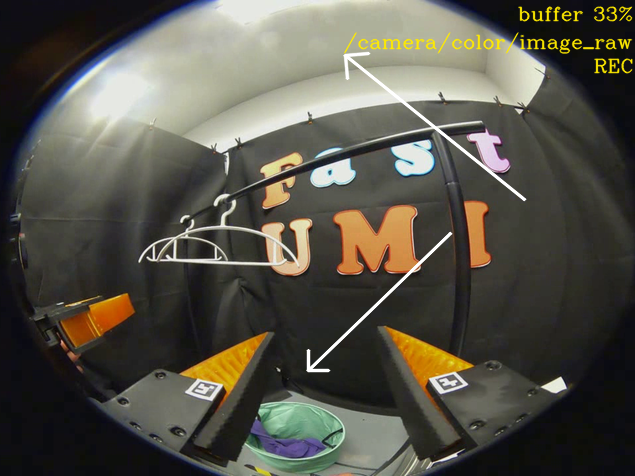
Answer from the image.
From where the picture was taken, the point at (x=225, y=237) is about 51.4 inches away.
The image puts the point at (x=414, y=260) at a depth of 32.2 inches.
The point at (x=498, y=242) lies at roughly 26.1 inches from the camera.
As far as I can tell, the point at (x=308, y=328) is 43.1 inches from the camera.
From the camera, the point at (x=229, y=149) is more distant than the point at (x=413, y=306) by 25.1 inches.
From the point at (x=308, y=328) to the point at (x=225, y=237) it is 32.7 inches.
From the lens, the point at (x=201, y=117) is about 86.7 inches away.
